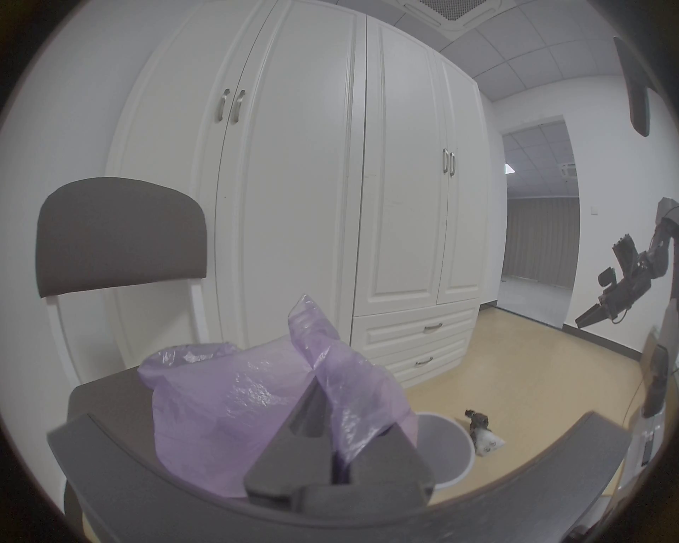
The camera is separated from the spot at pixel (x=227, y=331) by 457 mm.
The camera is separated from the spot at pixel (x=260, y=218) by 439 mm.
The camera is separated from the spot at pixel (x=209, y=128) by 340 mm.
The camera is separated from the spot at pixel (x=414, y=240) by 623 mm.
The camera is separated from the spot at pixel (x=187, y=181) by 353 mm.
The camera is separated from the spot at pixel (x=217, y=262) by 419 mm.
